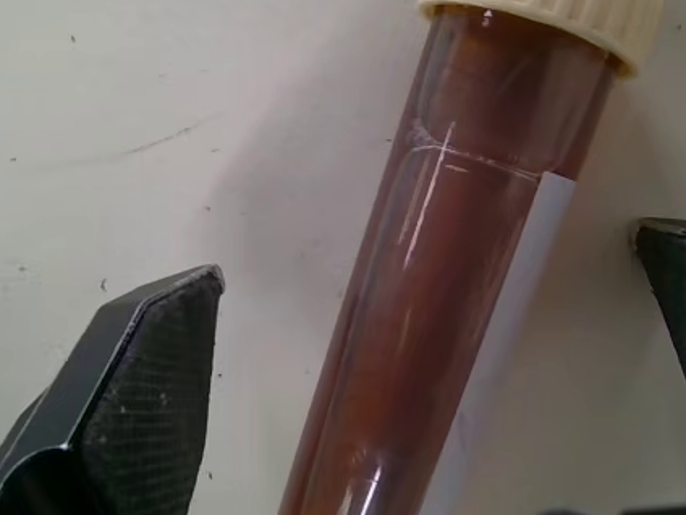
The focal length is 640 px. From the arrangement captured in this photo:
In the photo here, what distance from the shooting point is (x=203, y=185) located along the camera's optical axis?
0.404 ft

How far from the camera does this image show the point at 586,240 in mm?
102

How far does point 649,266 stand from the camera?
3.62 inches

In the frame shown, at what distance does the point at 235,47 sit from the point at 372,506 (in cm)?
8.3

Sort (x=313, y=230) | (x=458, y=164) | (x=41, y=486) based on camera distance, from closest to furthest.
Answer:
(x=41, y=486)
(x=458, y=164)
(x=313, y=230)

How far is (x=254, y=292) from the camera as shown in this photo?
12.1 cm

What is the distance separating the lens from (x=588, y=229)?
102mm

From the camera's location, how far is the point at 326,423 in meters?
0.098

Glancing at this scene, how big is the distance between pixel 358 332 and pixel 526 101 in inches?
1.58

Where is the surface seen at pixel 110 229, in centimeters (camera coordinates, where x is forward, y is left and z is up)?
(12.8, 4.6, 0.6)

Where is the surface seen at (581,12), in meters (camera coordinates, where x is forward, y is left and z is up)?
(0.077, -0.030, 0.030)

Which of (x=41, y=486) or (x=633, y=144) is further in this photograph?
(x=633, y=144)

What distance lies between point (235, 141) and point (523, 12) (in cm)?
6.1

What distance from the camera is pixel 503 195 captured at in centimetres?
8.4

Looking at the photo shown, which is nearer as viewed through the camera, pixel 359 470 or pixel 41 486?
pixel 41 486

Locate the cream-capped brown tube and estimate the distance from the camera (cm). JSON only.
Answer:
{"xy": [458, 329], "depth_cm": 8.8}

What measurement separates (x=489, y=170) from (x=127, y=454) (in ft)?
0.181

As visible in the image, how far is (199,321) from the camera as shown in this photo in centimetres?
9.5
